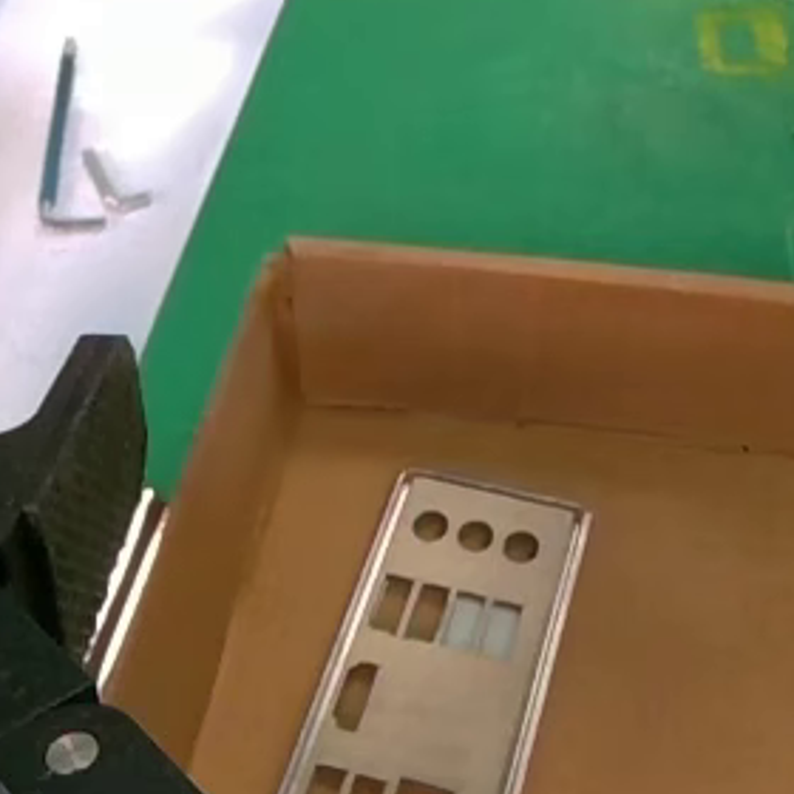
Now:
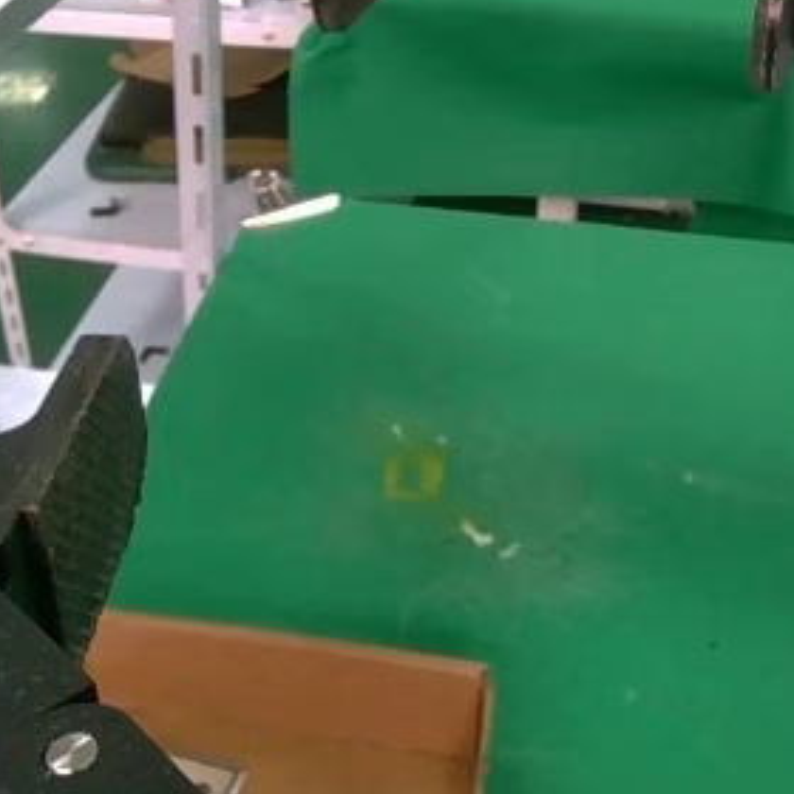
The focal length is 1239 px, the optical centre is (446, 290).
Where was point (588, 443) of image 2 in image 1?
out of view
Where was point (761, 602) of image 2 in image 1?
out of view
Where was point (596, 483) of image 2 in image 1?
out of view
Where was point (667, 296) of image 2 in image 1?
out of view
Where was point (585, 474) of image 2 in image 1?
out of view
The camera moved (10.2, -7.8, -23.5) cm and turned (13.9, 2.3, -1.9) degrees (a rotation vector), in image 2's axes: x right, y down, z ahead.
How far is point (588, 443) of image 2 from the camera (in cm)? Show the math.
Same point in image 1: out of view, so can't triangulate
Depth by eye ~ 69.1 cm
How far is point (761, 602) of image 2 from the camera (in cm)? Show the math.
Same point in image 1: out of view, so can't triangulate
Depth by eye ~ 60.0 cm
